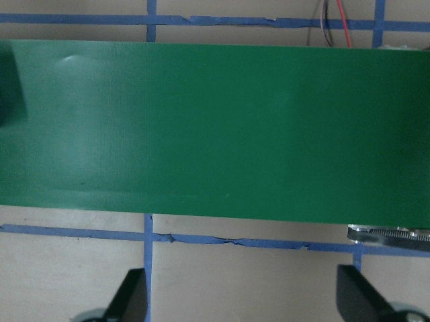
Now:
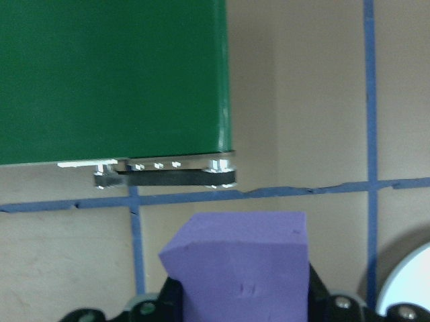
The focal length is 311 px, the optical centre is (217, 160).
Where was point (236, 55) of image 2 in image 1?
out of view
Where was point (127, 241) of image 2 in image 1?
hidden
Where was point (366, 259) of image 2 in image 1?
out of view
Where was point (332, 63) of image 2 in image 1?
out of view
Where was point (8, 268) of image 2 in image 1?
[234, 293]
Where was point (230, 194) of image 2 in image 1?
out of view
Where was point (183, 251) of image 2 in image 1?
moved
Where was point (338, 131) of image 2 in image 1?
out of view
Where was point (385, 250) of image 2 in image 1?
out of view
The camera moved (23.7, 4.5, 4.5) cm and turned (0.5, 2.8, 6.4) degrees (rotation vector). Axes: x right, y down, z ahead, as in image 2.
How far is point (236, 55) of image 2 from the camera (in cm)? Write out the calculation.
In image 1: out of view, so can't triangulate
Depth: about 29.6 cm
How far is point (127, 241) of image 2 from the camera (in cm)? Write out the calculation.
In image 1: hidden, so can't triangulate
Depth: about 31.9 cm
